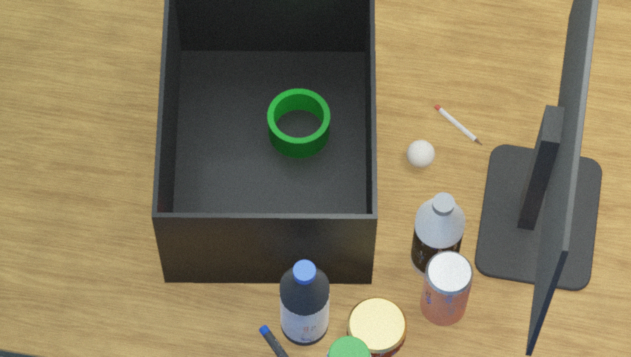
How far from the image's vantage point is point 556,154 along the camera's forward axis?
2.104m

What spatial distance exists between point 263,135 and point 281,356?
0.361 meters

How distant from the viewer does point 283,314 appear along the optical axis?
2.159 m

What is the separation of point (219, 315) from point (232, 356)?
0.066 m

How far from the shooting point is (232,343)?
222.5 centimetres

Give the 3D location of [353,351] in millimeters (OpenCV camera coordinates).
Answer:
(52, 234, 2116)

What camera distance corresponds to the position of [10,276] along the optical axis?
227.0 centimetres

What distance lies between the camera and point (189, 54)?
2.440 m

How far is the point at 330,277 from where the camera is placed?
2.247 m

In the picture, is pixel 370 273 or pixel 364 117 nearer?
pixel 370 273

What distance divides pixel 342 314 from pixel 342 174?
8.88 inches

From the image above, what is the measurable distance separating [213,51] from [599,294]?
702mm

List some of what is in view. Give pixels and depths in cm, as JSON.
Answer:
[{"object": "pencil", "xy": [457, 123], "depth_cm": 238.1}, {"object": "monitor", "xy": [556, 172], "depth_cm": 206.2}]

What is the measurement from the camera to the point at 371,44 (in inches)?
86.43

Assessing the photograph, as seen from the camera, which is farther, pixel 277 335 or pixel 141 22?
pixel 141 22

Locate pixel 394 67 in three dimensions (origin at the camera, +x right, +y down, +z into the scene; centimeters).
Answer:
(12.3, -17.3, 243.5)

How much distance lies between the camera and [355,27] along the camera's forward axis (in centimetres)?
238.0

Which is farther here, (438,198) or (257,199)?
(257,199)
